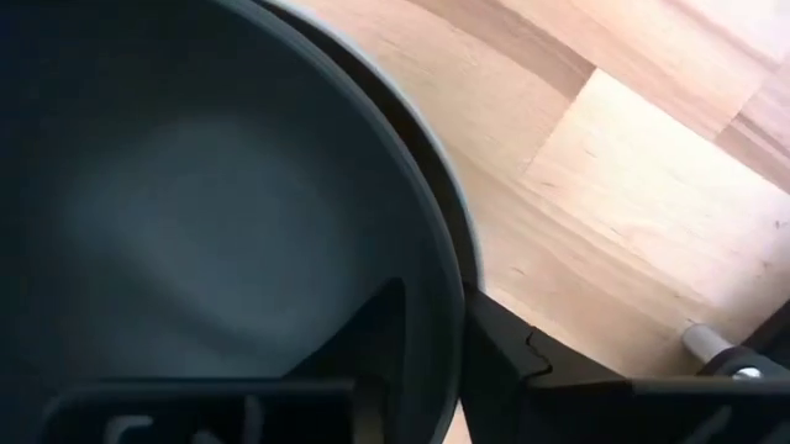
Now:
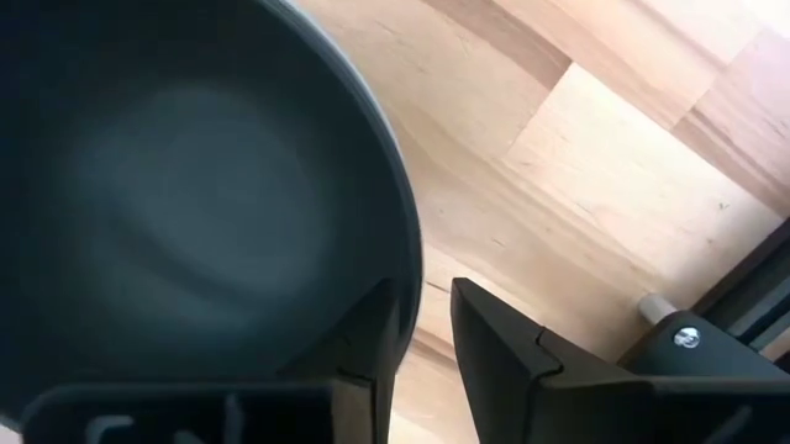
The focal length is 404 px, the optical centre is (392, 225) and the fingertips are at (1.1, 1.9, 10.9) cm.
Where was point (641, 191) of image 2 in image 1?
[681, 210]
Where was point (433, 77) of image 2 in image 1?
[440, 90]
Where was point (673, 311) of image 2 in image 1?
[727, 346]
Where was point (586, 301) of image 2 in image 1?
[622, 333]
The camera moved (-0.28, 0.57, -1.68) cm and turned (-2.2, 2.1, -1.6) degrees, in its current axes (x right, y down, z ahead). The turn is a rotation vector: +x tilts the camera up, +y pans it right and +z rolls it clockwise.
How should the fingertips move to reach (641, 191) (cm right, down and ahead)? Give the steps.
Same point in image 1: (681, 210)
Lens distortion: small
Without the rotation = (681, 210) rotated by (2.2, -2.1, 1.6) degrees = (660, 203)
Disparity in x = 660 - 641 = 19 px
Pixels from centre = 660 - 392 = 268 px
Depth = (focal length * move right - pixels from centre * move ahead) / disparity = (404 * (-0.28) - 268 * (-1.68)) / 19 = (-113.12 - (-450.24)) / 19 = 337.12 / 19 = 17.7 cm
Right of the camera = (x - centre x) * depth / focal length = (641 - 392) * 17.7 / 404 = 10.9 cm
Down from the camera = (y - centre y) * depth / focal length = (191 - 225) * 17.7 / 404 = -1.5 cm
From the fingertips = (right, down, depth) - fingertips = (10.9, -1.5, 17.7) - (1.1, 1.9, 10.9) = (9.8, -3.4, 6.8) cm
Between the fingers? no
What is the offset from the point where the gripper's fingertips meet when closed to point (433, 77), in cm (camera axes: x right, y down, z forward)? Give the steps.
Same point in image 1: (440, 90)
Lens distortion: small
Without the rotation = (440, 90) rotated by (2.2, -2.1, 1.6) degrees = (430, 74)
Disparity in x = 430 - 433 = -3 px, too small to triangulate
Depth ≈ 15.7 cm
Right of the camera = (x - centre x) * depth / focal length = (433 - 392) * 15.7 / 404 = 1.6 cm
Down from the camera = (y - centre y) * depth / focal length = (77 - 225) * 15.7 / 404 = -5.8 cm
From the fingertips = (right, down, depth) - fingertips = (1.6, -5.8, 15.7) - (1.1, 1.9, 10.9) = (0.5, -7.7, 4.8) cm
Between the fingers? no
